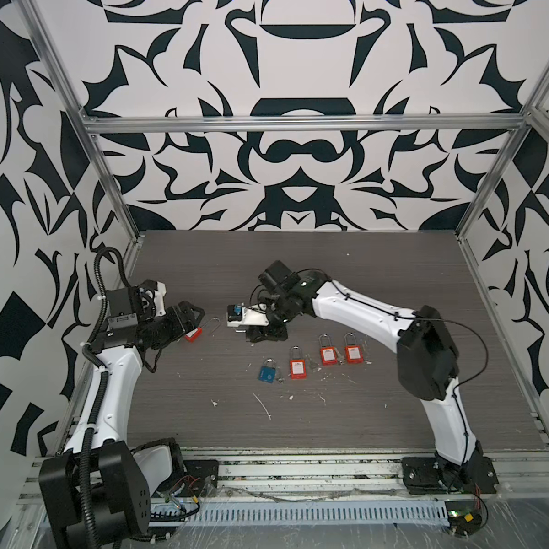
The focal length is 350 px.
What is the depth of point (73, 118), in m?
0.931
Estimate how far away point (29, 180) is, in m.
0.776
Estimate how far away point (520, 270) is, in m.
0.995
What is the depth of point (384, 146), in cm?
104.1
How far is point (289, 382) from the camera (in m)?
0.897
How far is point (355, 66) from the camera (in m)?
0.868
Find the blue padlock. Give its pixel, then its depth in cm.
(267, 374), 89.8 cm
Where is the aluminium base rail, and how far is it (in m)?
(242, 476), 0.766 m
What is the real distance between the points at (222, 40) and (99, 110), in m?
0.395
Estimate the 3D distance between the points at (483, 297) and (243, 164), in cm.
87.9
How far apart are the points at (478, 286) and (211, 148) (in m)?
0.963
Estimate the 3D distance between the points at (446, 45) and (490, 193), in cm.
49.9
